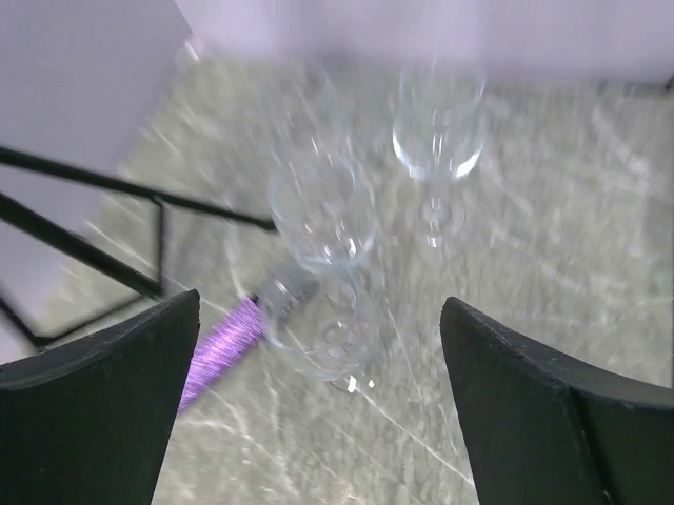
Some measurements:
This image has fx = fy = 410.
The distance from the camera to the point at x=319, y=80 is 60.7 centimeters.
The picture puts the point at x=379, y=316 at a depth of 44.4 centimeters.
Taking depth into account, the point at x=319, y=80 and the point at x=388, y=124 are 13.9 centimeters apart.
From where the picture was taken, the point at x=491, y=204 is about 47.4 centimeters away.
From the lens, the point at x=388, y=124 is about 54.9 centimeters away.
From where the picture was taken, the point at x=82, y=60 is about 53.1 centimeters away.
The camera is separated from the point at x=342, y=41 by 61.5 centimeters.
